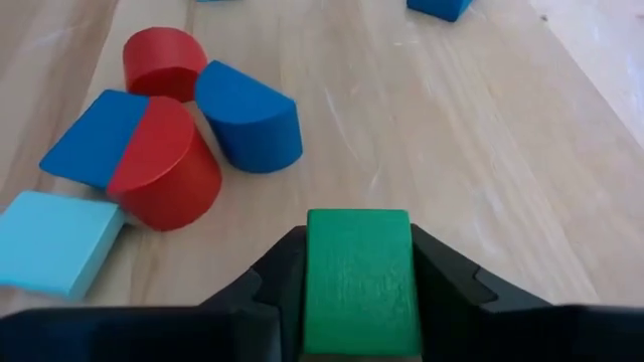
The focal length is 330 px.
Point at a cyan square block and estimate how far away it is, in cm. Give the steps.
Pixel: (58, 229)
Endpoints: (51, 293), (65, 196)
Size in pixels = √((65 − 51)² + (293 − 196)²) = 98 px
Physical size ≈ 2.7 cm
Depth = focal length × physical size / size in pixels = 330 × 2.7 / 98 = 9.1 cm
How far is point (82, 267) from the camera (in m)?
0.086
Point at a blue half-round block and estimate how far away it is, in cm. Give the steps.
Pixel: (249, 111)
Endpoints: (195, 96), (301, 153)
Size in pixels = √((301 − 195)² + (153 − 96)²) = 120 px
Physical size ≈ 3.9 cm
Depth = focal length × physical size / size in pixels = 330 × 3.9 / 120 = 10.7 cm
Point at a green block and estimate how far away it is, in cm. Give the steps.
Pixel: (360, 308)
Endpoints: (306, 282), (414, 282)
Size in pixels = 414 − 306 = 108 px
Physical size ≈ 2.7 cm
Depth = focal length × physical size / size in pixels = 330 × 2.7 / 108 = 8.3 cm
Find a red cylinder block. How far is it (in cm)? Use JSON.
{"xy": [164, 186], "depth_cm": 9.5}
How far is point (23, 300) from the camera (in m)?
0.099
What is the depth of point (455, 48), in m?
0.143
